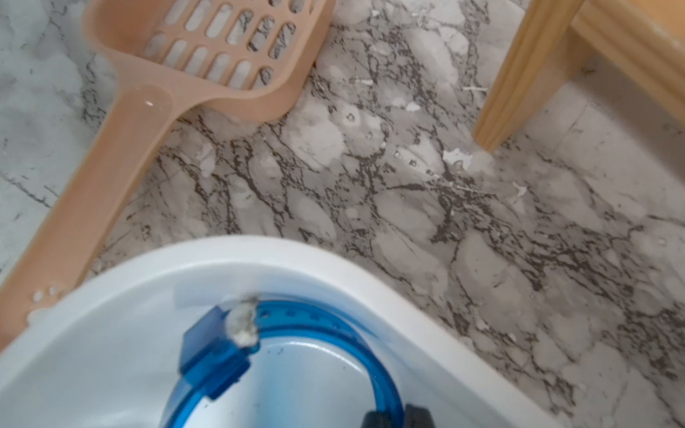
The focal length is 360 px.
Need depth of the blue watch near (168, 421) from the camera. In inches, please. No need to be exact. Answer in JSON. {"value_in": 5}
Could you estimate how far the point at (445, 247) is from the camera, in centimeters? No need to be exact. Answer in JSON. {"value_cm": 14}
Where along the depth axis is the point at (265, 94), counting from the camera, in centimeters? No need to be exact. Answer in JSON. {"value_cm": 14}
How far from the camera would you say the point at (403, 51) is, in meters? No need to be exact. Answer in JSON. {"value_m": 0.17}
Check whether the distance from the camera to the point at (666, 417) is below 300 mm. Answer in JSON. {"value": true}
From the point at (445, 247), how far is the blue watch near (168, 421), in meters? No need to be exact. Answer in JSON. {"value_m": 0.11}
